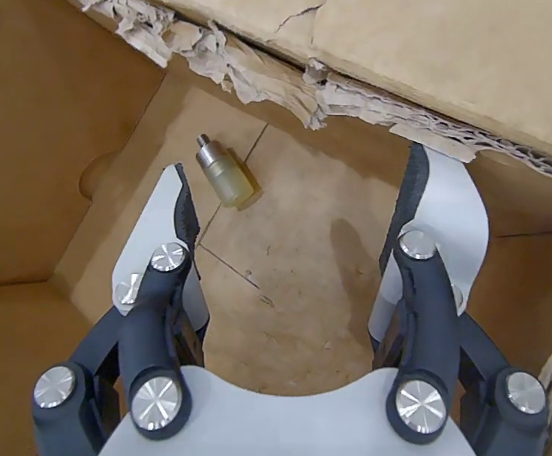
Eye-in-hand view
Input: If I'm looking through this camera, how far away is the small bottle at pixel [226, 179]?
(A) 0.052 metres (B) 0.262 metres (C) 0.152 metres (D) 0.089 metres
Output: B
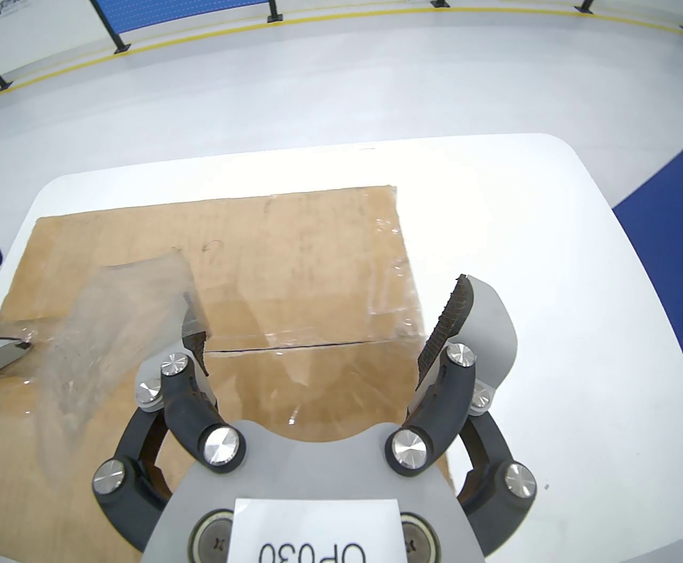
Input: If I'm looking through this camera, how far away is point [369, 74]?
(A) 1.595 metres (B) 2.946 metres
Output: A
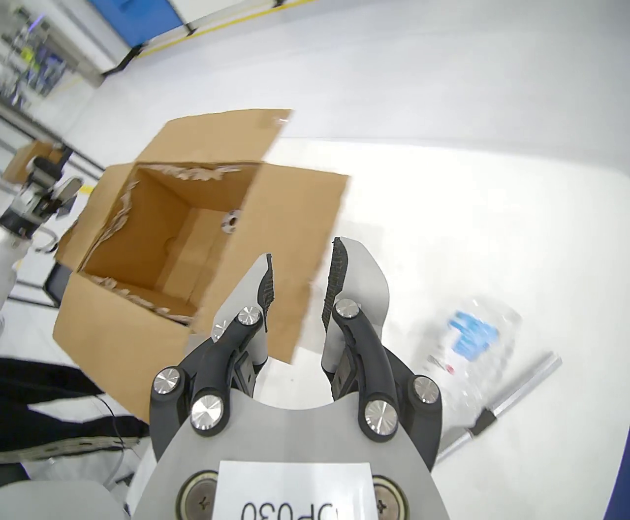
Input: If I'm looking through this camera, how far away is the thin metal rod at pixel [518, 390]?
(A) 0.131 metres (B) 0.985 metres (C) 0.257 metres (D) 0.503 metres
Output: C
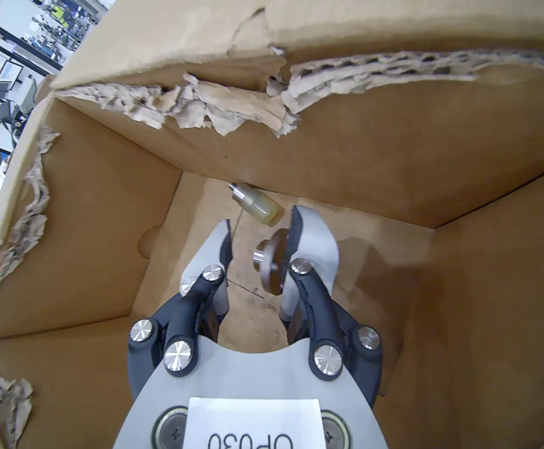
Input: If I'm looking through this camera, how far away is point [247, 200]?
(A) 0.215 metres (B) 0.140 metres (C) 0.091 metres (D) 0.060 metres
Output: A
